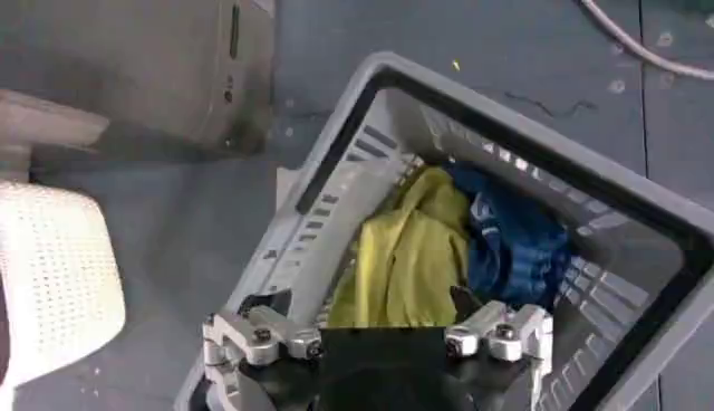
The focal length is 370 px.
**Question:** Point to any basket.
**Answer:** 336,190

